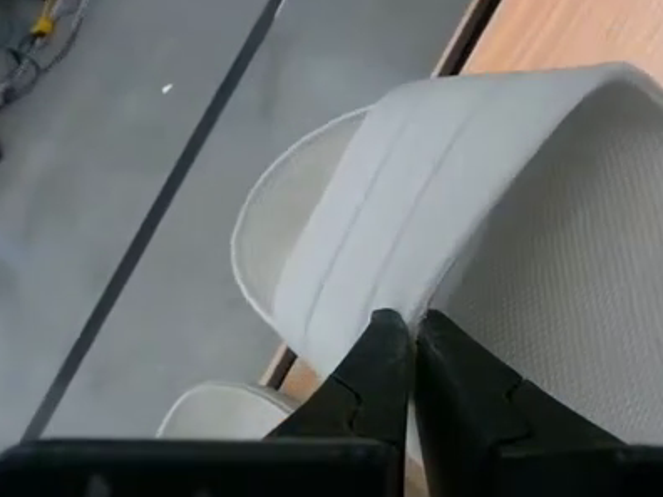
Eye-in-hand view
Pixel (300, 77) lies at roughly 159 cm from the camera.
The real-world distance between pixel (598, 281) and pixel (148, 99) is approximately 199 cm.
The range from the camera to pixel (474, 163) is 12 cm.
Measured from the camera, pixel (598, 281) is 14 cm away.
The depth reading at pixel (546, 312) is 15 cm.
